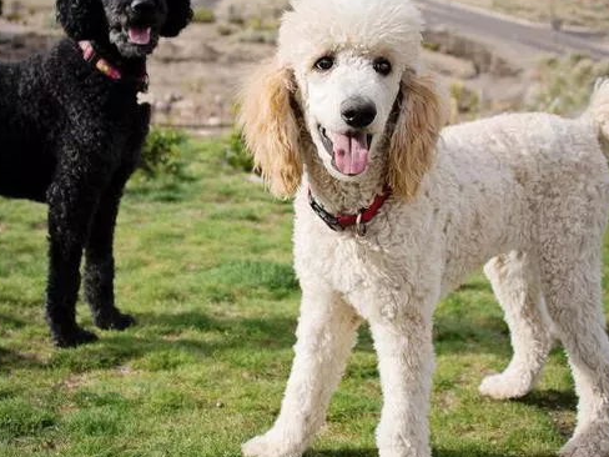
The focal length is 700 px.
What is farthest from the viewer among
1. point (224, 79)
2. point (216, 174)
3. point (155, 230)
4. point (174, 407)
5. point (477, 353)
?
point (224, 79)

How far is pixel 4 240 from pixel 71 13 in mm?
3092

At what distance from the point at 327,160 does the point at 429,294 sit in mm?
768

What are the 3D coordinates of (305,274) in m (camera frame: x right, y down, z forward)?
(0.00, 0.21, 3.24)

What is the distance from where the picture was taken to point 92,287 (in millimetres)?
4932

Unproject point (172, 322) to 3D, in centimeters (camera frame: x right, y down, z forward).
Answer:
(-97, 69, 512)

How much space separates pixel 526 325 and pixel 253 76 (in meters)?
2.31

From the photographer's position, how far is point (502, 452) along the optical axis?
373cm

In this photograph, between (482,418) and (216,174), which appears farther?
(216,174)

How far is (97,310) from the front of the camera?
497cm

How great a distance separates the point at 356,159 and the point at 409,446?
1.27 m

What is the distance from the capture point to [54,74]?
4427 mm

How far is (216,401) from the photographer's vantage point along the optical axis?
408 centimetres

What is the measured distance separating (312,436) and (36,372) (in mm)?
1849

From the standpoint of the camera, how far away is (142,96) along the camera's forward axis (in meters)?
4.84

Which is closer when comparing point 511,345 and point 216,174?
point 511,345

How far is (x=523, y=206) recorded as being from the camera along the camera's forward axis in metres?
3.67

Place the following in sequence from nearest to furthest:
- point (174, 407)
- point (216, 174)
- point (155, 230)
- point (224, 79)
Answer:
1. point (174, 407)
2. point (155, 230)
3. point (216, 174)
4. point (224, 79)

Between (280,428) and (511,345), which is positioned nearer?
(280,428)

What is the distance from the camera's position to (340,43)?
2.78m

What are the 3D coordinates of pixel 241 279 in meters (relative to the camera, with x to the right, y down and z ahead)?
(-0.54, 0.43, 5.95)

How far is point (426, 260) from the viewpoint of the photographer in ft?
10.2

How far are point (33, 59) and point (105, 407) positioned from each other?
2.36 metres
